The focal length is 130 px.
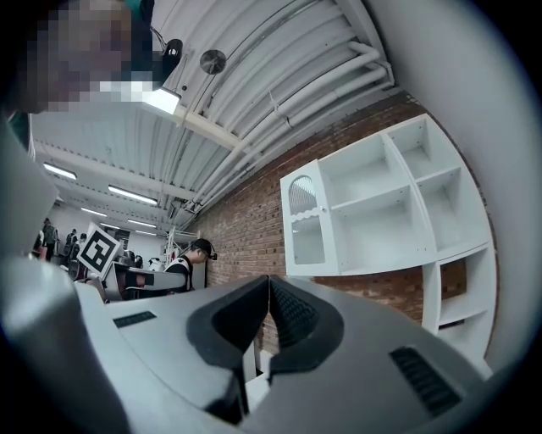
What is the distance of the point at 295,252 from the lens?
0.689m

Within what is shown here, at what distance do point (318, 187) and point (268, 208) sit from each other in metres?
0.775

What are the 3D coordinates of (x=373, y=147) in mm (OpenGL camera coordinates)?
(565, 370, -552)

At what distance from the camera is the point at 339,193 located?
2.638ft

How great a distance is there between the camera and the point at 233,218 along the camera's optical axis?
74.10 inches

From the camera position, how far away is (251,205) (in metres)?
1.632

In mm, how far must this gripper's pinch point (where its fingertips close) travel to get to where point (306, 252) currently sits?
593

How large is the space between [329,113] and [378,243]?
1.124 metres

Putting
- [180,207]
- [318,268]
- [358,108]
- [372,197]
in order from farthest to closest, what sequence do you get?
[180,207], [358,108], [318,268], [372,197]

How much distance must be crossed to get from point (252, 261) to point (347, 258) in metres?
0.996

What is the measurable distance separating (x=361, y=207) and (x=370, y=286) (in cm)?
49.8

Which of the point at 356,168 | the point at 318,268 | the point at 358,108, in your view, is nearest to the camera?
the point at 318,268

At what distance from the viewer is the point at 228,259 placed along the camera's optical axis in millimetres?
1732

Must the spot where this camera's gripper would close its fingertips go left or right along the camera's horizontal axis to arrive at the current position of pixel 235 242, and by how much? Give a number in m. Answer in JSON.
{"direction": "left", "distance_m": 0.485}

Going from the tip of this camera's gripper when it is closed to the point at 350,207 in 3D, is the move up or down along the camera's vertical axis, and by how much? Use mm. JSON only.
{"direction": "up", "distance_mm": 85}

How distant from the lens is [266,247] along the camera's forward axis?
1273 millimetres

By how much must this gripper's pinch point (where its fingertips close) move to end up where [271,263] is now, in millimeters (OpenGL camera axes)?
(1, -420, -1072)

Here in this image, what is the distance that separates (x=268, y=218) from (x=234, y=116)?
1.277 metres

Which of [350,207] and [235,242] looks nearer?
[350,207]

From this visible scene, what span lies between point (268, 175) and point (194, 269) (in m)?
2.040

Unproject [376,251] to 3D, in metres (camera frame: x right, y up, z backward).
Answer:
(0.574, -0.207, -0.575)

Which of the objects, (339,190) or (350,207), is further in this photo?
(339,190)

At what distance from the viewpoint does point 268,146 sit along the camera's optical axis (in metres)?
1.369

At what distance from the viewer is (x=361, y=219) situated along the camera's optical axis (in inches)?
26.48

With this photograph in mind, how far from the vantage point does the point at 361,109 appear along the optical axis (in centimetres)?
84.0

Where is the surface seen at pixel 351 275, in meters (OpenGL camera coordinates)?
(0.509, -0.401, -0.702)

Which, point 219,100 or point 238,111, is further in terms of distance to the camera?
point 238,111
